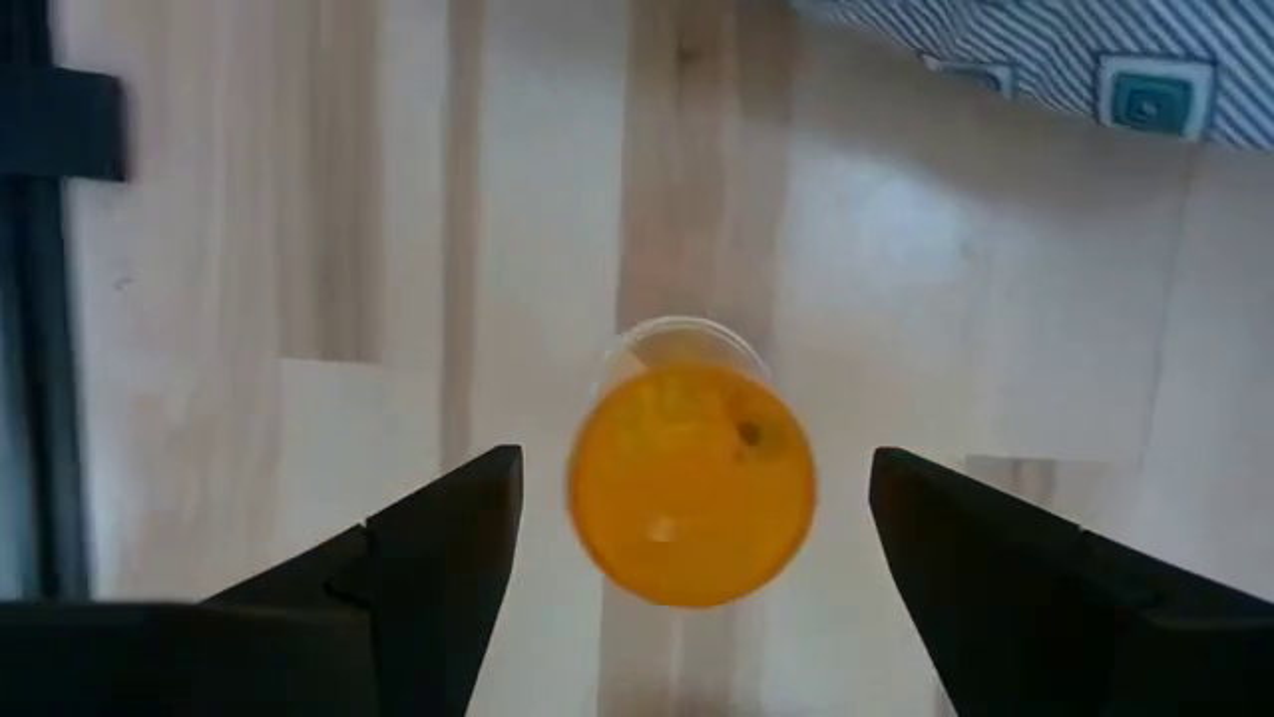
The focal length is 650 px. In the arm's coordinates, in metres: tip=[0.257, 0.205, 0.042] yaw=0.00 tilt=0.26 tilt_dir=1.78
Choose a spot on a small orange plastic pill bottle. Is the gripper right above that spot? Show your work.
Small orange plastic pill bottle: at (693, 488)
Where the gripper would land: (699, 472)
Gap right in the image ~ -0.002 m
Gap up in the image ~ 0.002 m
Image right, in the arm's axes = (cos(yaw), sin(yaw)) = (cos(0.00), sin(0.00)) = (1.000, 0.000)
Image up, in the arm's axes = (-sin(yaw), cos(yaw)) = (0.000, 1.000)
Move = gap right * image right + gap up * image up = -0.002 * (1.000, 0.000) + 0.002 * (0.000, 1.000) = (-0.002, 0.002) m
New position = tip + move = (0.257, 0.205) + (-0.002, 0.002) = (0.255, 0.207) m
Distance to move = sqrt((-0.002)**2 + 0.002**2) = 0.003 m
Lined up (within 0.02 m)? 0.003 < 0.02, so yes
